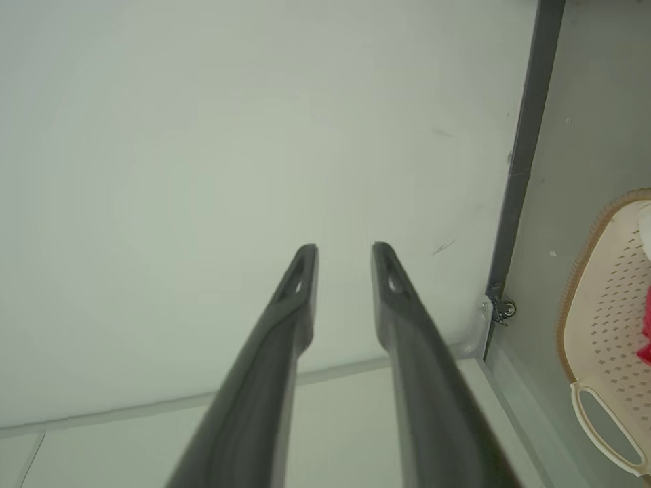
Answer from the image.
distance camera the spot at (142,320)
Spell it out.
seventy-one centimetres
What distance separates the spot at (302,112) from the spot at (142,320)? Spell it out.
fifty-four centimetres
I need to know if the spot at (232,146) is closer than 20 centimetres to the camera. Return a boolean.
false
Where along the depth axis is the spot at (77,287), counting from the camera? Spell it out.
sixty-three centimetres
